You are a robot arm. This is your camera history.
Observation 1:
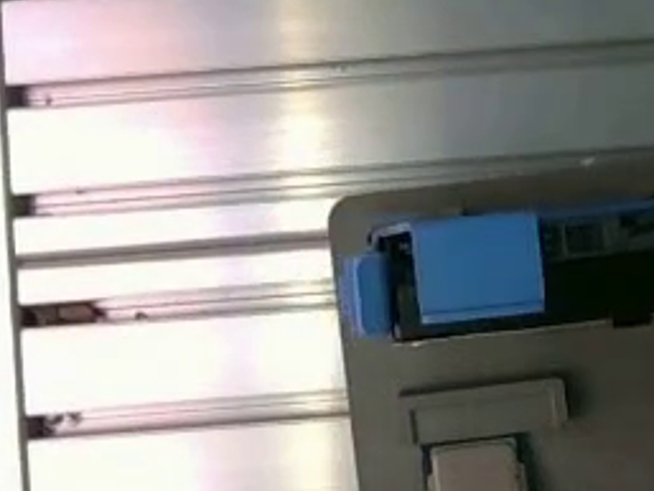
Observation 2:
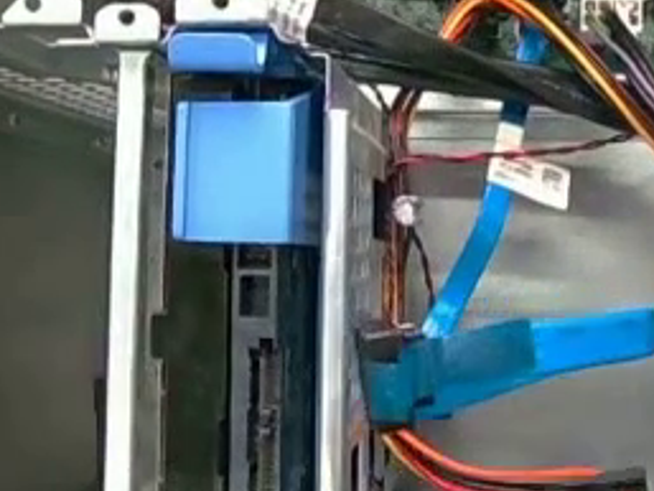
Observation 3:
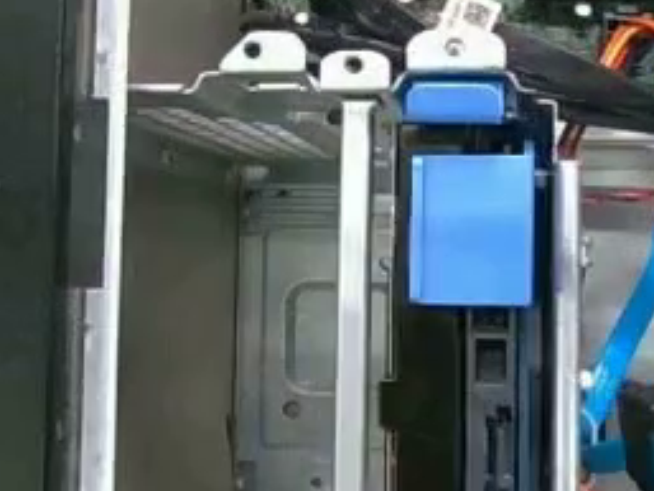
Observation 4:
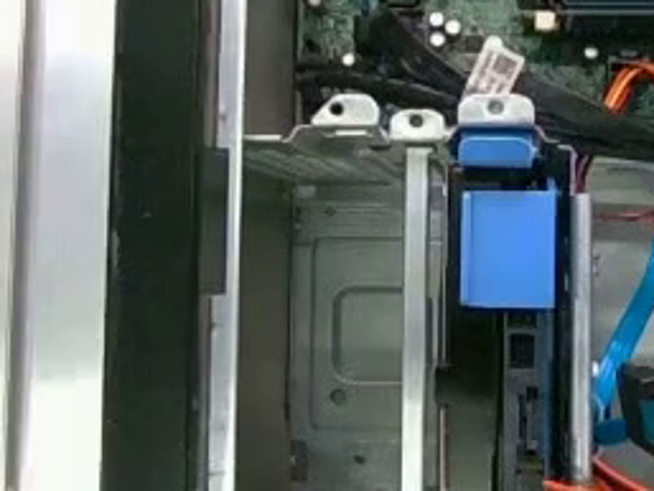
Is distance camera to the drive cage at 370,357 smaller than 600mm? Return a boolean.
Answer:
True
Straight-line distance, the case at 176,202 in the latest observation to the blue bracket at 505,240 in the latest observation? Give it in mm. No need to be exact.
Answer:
72mm
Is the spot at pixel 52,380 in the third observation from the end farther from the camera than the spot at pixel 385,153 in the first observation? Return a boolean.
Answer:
False
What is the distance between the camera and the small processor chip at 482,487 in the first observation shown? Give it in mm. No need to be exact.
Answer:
348mm
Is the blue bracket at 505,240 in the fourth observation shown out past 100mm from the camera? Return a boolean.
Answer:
True
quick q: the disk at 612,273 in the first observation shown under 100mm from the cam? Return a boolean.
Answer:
False
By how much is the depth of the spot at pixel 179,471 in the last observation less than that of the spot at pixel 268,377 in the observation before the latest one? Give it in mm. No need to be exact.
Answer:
120mm
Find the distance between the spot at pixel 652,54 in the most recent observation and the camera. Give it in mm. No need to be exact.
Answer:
348mm
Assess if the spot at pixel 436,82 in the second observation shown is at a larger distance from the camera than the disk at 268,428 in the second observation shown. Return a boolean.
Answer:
True
